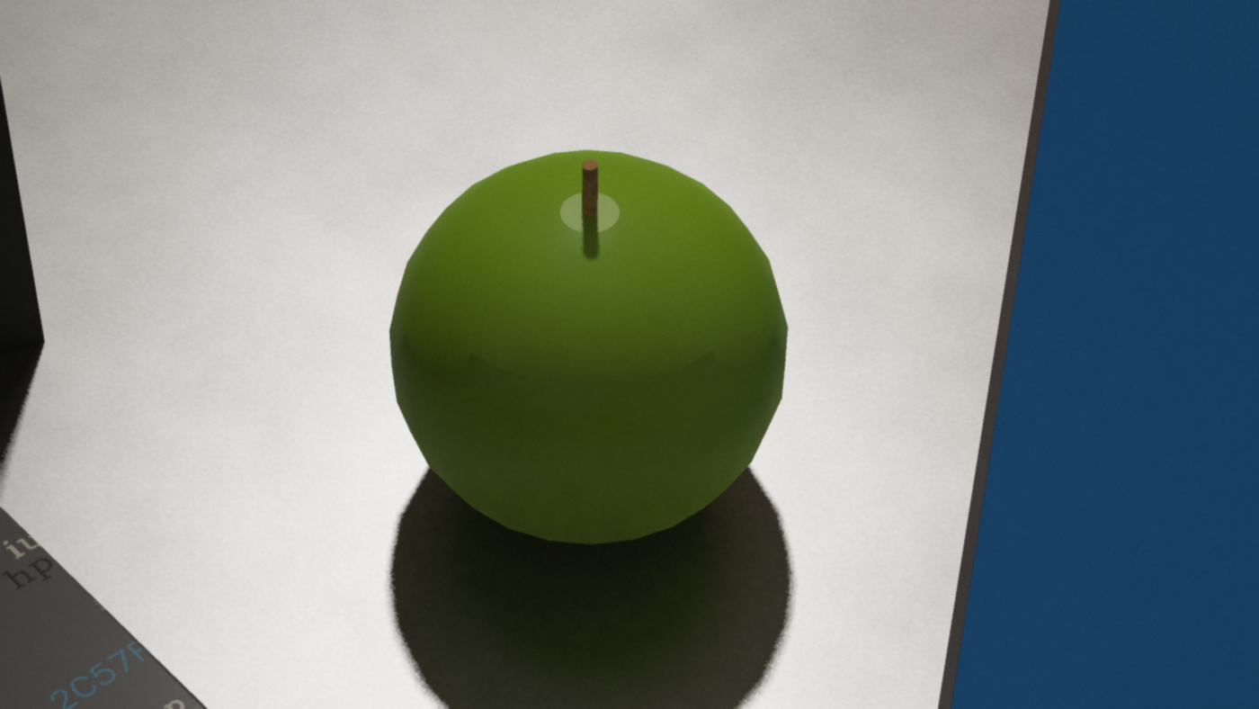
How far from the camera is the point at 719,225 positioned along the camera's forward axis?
51.1 cm

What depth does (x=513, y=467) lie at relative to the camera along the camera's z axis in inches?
19.74

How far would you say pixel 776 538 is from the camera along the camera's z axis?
53.7cm

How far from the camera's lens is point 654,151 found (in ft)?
1.984

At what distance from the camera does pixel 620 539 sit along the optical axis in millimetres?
519

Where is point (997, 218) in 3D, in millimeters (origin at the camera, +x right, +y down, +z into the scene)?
(69, -26, 593)

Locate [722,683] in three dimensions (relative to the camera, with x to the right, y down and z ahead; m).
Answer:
(0.015, 0.053, 0.515)

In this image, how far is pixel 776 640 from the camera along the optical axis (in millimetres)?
521

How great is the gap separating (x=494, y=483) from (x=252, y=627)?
5.0 centimetres

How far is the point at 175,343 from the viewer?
0.567 m

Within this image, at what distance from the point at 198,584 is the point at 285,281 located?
7.3 centimetres

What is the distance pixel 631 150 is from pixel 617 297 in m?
0.114

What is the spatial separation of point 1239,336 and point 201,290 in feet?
3.979

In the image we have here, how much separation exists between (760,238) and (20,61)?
0.497 feet

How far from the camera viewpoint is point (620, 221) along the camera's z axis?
1.648 feet

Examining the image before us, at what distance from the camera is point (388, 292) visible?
1.893ft

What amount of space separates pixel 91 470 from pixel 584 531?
92mm

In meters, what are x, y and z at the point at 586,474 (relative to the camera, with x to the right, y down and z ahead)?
(-0.007, 0.019, 0.499)
